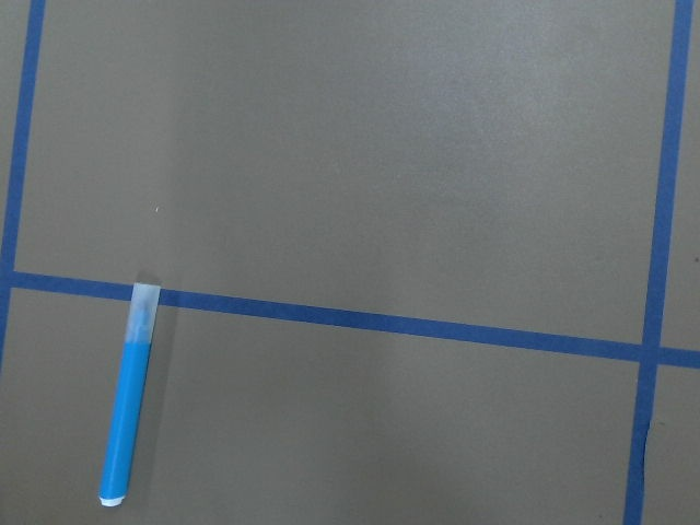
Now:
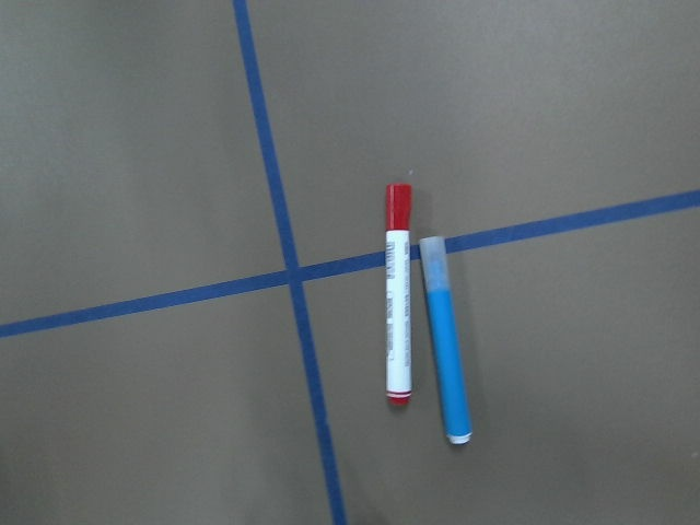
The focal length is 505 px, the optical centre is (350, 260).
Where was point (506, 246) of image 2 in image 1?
[223, 316]
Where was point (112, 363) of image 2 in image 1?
out of view
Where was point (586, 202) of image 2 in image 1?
[311, 297]
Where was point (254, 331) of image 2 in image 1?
out of view
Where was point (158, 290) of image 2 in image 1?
out of view
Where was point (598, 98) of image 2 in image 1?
[354, 199]
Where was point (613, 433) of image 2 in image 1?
out of view
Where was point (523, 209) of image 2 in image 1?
[250, 284]
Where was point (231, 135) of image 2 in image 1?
out of view
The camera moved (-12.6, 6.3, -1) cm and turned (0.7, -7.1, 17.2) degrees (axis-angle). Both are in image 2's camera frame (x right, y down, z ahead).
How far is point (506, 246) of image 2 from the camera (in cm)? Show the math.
Same point in image 1: (223, 316)
Lens distortion: small
With the camera's turn undone = (223, 316) rotated by (-0.7, 7.1, -17.2) degrees = (309, 346)
Parallax in x = 309 - 506 = -197 px
Pixels from centre = 309 - 350 = -41 px
Depth = (focal length · move right - pixels from centre · move ahead) / parallax = (505 · (-12.6) - (-41) · (-1)) / (-197) = (-6363 - 41) / (-197) = -6404 / (-197) = 32.5 cm
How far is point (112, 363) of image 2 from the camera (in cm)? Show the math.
Same point in image 1: out of view, so can't triangulate
Depth ≈ 38.2 cm
